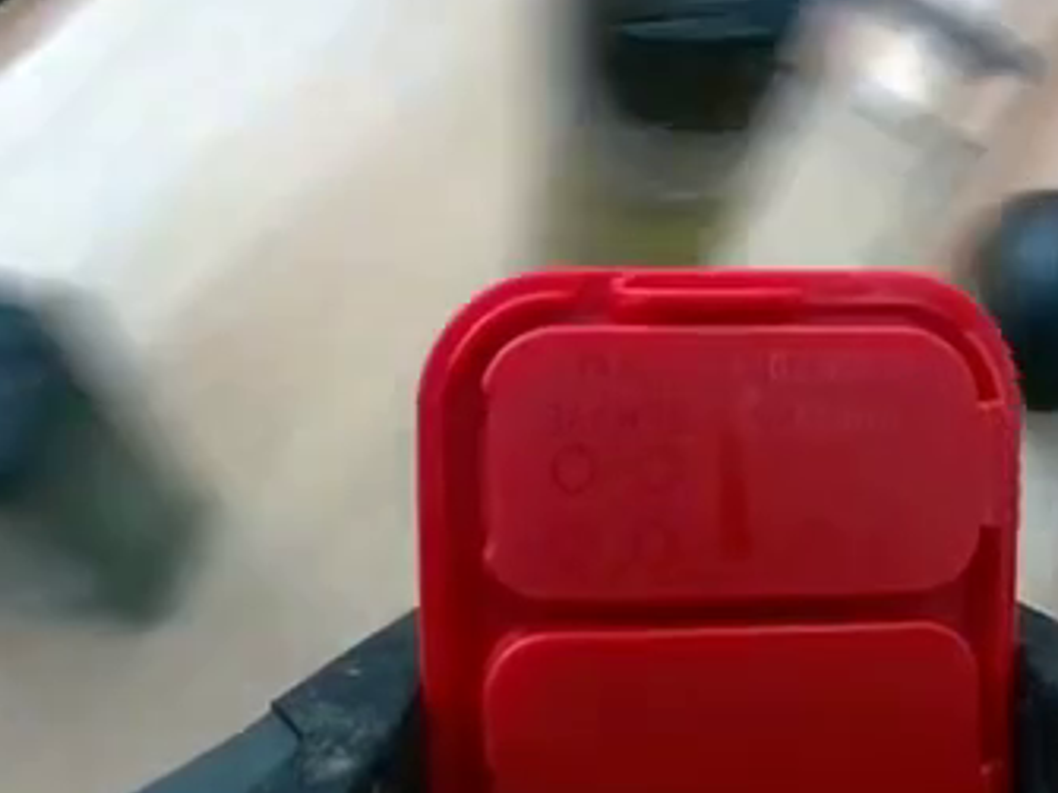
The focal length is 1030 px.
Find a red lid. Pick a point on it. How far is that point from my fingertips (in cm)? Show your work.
Where the fingertips would meet: at (698, 629), depth ≈ 11.0 cm
Red lid: at (715, 475), depth ≈ 7.8 cm
Forward = object depth - fingertip depth = 7.8 - 11.0 = -3.2 cm
Right of the fingertips ≈ -0.2 cm
Down from the fingertips ≈ -1.7 cm
Distance = √(forward² + right² + down²) = √((-3.2)² + (-0.2)² + (-1.7)²) = 3.6 cm
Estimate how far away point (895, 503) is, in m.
0.079
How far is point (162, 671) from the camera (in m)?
0.338
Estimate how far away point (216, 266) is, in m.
0.397
